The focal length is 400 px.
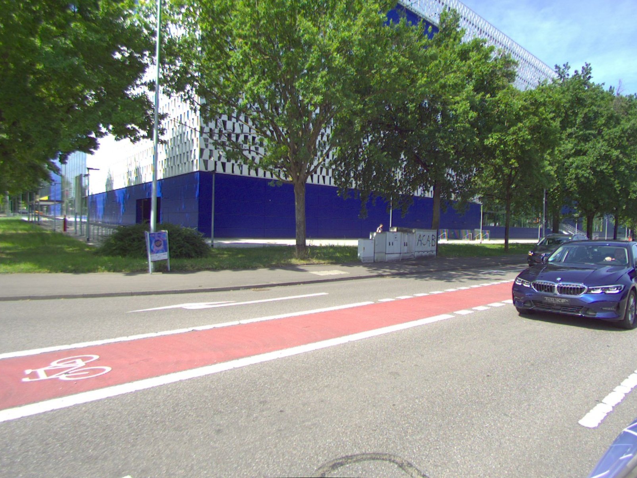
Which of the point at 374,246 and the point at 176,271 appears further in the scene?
the point at 374,246

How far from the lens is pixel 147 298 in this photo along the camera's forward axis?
359 inches

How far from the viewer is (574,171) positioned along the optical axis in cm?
3261

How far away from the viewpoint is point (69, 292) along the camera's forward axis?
29.6ft

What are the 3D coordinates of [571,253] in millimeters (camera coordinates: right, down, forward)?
(5681, 322, 8887)

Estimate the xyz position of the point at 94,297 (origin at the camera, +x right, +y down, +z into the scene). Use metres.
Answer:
(-5.03, 1.27, 8.91)

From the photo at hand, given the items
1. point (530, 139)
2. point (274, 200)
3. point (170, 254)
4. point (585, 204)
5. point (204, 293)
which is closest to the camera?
point (204, 293)

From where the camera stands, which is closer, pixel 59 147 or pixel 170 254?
pixel 59 147

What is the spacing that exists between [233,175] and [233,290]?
831 inches

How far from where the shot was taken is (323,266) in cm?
1612

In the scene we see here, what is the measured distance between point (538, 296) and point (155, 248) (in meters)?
10.6

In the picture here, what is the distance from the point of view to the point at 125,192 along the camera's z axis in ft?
144

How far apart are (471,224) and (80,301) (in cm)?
5183

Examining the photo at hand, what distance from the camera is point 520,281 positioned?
758 centimetres

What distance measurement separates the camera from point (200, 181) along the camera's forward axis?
1129 inches

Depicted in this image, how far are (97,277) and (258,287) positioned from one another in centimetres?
457

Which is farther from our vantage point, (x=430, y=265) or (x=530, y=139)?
(x=530, y=139)

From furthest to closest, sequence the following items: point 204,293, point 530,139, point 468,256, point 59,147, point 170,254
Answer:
1. point 468,256
2. point 530,139
3. point 170,254
4. point 59,147
5. point 204,293

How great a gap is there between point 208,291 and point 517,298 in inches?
283

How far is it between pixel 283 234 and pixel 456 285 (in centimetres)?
2282

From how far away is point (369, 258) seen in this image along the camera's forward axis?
18942 mm

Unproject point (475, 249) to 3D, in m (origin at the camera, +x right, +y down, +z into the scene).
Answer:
(11.68, 0.77, 29.48)

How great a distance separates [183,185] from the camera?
30.6 m
